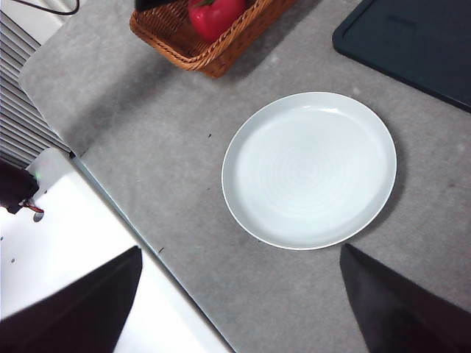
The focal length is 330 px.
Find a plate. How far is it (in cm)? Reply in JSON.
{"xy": [310, 163], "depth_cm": 36.9}
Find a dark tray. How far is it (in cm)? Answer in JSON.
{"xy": [416, 40], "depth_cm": 38.3}
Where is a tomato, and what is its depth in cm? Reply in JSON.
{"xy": [211, 16], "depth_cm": 44.0}
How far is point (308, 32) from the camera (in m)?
0.45
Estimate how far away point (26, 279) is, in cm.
45.1
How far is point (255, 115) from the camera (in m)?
0.40
